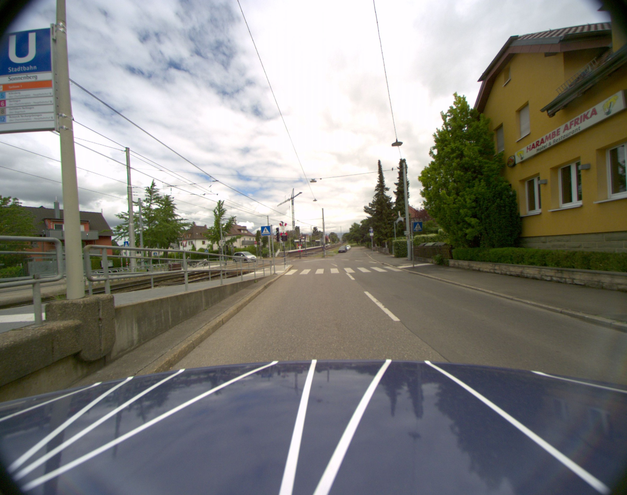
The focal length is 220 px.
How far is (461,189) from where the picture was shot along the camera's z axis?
11.2 m

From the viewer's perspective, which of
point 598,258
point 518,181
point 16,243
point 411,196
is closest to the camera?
point 598,258

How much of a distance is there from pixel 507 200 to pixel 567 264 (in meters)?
3.66

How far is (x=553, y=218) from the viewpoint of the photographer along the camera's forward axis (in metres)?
8.25

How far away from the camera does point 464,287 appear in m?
8.04

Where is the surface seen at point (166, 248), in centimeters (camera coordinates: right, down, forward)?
(-2667, -32, 3948)

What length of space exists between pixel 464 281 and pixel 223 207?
48350mm

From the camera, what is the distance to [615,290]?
18.6 feet

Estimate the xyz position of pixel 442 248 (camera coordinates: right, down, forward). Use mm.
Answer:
(8086, -96, 13967)

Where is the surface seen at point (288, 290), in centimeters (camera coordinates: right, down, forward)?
(-108, 167, 911)

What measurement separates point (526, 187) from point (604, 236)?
395 cm

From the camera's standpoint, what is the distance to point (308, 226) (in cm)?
4422

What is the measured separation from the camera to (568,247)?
25.6 feet

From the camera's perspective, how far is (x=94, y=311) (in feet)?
8.62

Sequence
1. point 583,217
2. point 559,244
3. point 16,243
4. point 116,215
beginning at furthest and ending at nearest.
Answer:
point 116,215 → point 16,243 → point 559,244 → point 583,217

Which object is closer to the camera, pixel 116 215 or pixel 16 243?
pixel 16 243

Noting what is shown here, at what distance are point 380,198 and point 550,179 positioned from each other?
2975 cm

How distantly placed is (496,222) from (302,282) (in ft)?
30.6

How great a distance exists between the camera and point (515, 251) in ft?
30.1

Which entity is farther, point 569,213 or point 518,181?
point 518,181

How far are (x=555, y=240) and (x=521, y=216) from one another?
75.3 inches

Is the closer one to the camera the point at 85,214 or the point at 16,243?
the point at 16,243

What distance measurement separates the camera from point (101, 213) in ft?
125
